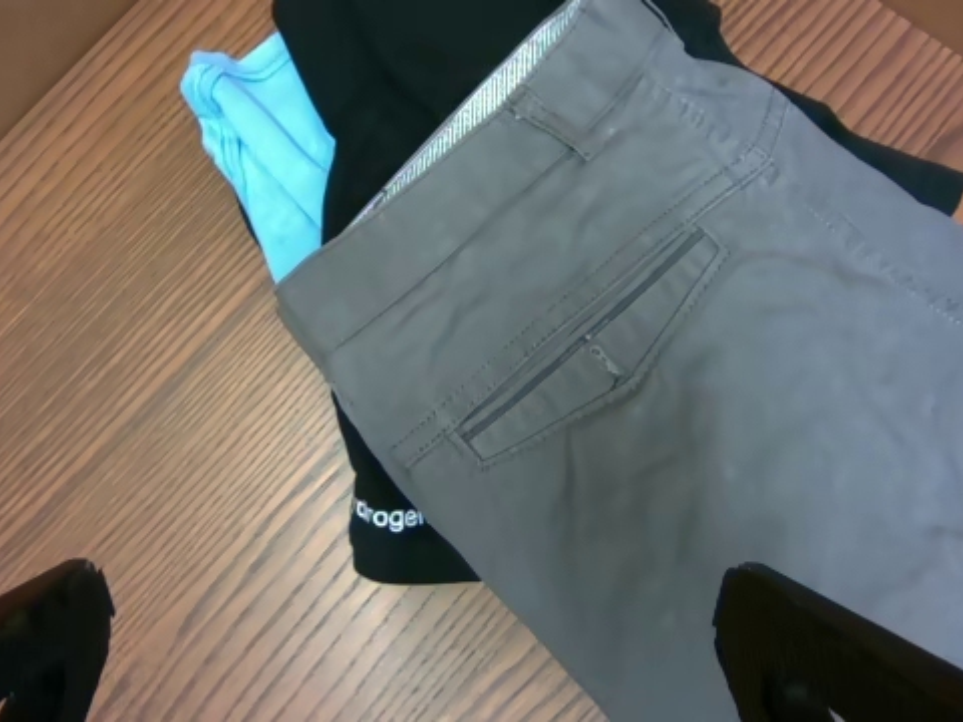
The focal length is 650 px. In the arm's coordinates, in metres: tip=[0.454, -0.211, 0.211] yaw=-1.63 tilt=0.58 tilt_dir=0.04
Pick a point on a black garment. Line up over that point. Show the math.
Black garment: pixel (418, 532)
Where the gripper would land: (439, 505)
Offset right in the picture ≈ -0.009 m
Offset up in the picture ≈ -0.014 m
Picture right, in the arm's axes = (cos(yaw), sin(yaw)) = (cos(-1.63), sin(-1.63)) = (-0.059, -0.998)
Picture up, in the arm's axes = (-sin(yaw), cos(yaw)) = (0.998, -0.059)
Move = offset right × picture right + offset up × picture up = -0.009 × (-0.059, -0.998) + (-0.014) × (0.998, -0.059) = (-0.013, 0.010) m
New position = tip + move = (0.454, -0.211) + (-0.013, 0.010) = (0.441, -0.201) m
Length of the move = √((-0.013)² + 0.010²) = 0.016 m
Lined up already (within 0.02 m)? 0.016 < 0.02, so yes
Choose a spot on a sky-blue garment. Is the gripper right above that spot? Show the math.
Sky-blue garment: pixel (257, 149)
Where the gripper would land: (439, 505)
Offset right in the picture ≈ -0.090 m
Offset up in the picture ≈ 0.168 m
Picture right, in the arm's axes = (cos(yaw), sin(yaw)) = (cos(-1.63), sin(-1.63)) = (-0.059, -0.998)
Picture up, in the arm's axes = (-sin(yaw), cos(yaw)) = (0.998, -0.059)
Move = offset right × picture right + offset up × picture up = -0.090 × (-0.059, -0.998) + 0.168 × (0.998, -0.059) = (0.173, 0.080) m
New position = tip + move = (0.454, -0.211) + (0.173, 0.080) = (0.627, -0.131) m
Length of the move = √(0.173² + 0.080²) = 0.191 m
Lined up (within 0.02 m)? 0.191 ≥ 0.02, so no
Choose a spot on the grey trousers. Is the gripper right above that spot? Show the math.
Grey trousers: pixel (719, 362)
Where the gripper would land: (439, 505)
Offset right in the picture ≈ 0.109 m
Offset up in the picture ≈ 0.057 m
Picture right, in the arm's axes = (cos(yaw), sin(yaw)) = (cos(-1.63), sin(-1.63)) = (-0.059, -0.998)
Picture up, in the arm's axes = (-sin(yaw), cos(yaw)) = (0.998, -0.059)
Move = offset right × picture right + offset up × picture up = 0.109 × (-0.059, -0.998) + 0.057 × (0.998, -0.059) = (0.050, -0.112) m
New position = tip + move = (0.454, -0.211) + (0.050, -0.112) = (0.504, -0.323) m
Length of the move = √(0.050² + (-0.112)²) = 0.123 m
Lined up (within 0.02 m)? 0.123 ≥ 0.02, so no
